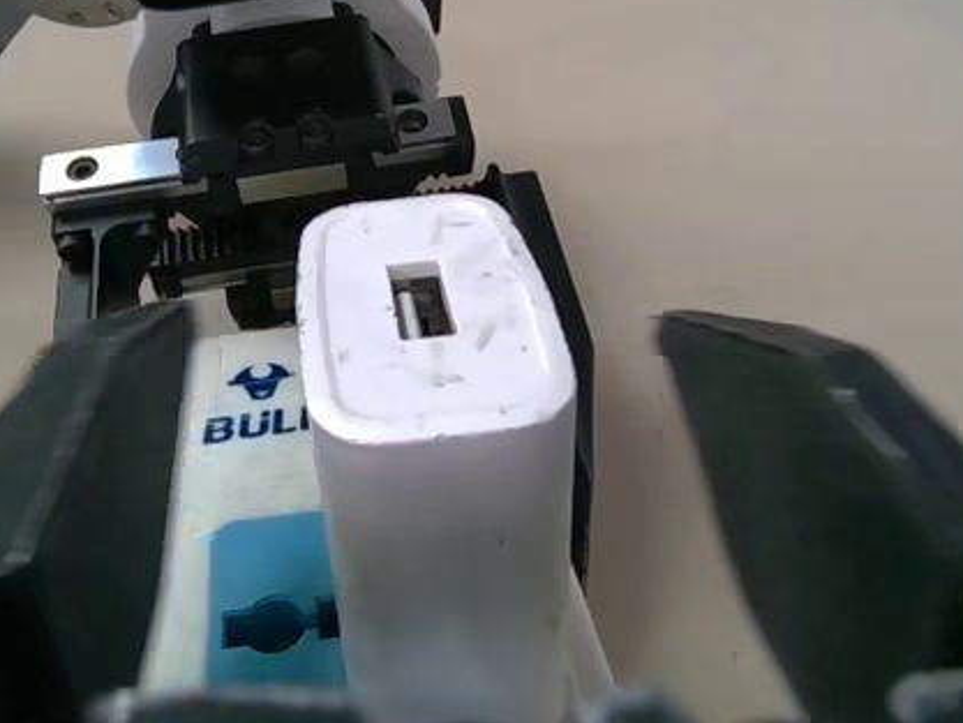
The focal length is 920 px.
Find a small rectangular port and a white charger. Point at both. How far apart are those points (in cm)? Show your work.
Small rectangular port: pixel (421, 303), depth ≈ 10.1 cm
White charger: pixel (437, 361), depth ≈ 9.1 cm
Gap across the image ≈ 0.5 cm
Depth gap = 10.1 - 9.1 = 1.0 cm
Total distance = √(gap across the image² + depth gap²) = √(0.5² + 1.0²) = 1.1 cm
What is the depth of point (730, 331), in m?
0.096
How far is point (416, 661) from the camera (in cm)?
9.4
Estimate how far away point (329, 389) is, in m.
0.089
